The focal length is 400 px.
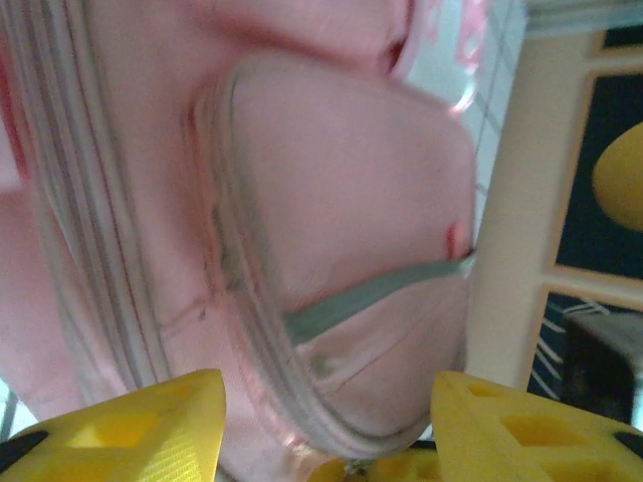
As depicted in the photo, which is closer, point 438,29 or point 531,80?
point 438,29

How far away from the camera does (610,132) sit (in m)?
0.608

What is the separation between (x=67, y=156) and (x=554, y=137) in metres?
0.723

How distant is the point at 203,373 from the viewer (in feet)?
0.281

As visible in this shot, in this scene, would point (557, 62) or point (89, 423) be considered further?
point (557, 62)

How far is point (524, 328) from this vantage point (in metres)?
0.635

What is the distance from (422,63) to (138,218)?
0.555 ft

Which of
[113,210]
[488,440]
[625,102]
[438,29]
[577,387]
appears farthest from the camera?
[625,102]

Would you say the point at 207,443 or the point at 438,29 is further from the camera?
the point at 438,29

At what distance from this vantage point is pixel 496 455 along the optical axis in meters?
0.061

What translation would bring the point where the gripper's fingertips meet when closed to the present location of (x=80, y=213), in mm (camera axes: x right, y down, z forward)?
(-66, -42, 13)

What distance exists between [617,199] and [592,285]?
13.5 centimetres

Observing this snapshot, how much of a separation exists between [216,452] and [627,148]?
0.729 metres

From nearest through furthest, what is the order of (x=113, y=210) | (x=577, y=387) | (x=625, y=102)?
(x=113, y=210)
(x=577, y=387)
(x=625, y=102)

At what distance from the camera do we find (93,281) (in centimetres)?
11.2

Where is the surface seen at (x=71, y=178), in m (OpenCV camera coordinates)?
(-0.065, -0.017, 0.104)

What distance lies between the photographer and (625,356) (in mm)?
114

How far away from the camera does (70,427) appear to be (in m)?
0.064

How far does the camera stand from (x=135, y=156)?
0.358ft

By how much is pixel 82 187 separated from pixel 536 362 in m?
0.687

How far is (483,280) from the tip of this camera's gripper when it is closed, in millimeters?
644

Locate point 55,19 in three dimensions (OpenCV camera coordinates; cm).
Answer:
(-6.3, -5.3, 9.4)

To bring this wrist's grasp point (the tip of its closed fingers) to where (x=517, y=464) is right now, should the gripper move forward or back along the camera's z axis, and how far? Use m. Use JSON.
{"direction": "back", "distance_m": 0.037}

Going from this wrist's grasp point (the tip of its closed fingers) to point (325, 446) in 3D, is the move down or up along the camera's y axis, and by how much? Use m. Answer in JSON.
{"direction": "down", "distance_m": 0.034}

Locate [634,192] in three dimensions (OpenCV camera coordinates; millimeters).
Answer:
(467, -76, 583)

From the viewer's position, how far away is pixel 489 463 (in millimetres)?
63

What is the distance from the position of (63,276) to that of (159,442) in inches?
2.84
